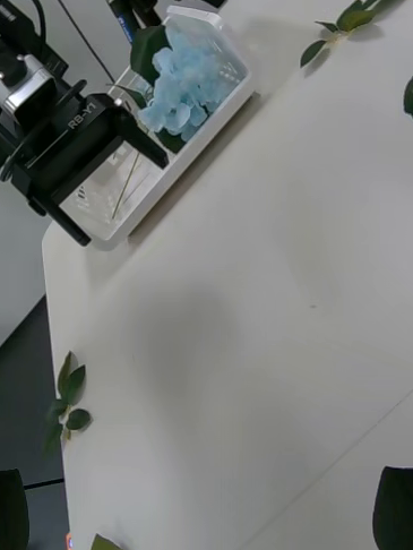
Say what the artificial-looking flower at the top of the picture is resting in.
a white basket
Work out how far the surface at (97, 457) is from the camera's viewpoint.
The distance from the camera to the surface at (97, 457) is 50.9 centimetres.
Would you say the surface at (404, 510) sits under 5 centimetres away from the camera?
no
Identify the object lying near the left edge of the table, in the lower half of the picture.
It is a small sprig of green leaves.
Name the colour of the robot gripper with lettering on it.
black
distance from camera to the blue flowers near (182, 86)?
The blue flowers near (182, 86) sits 62.7 centimetres from the camera.
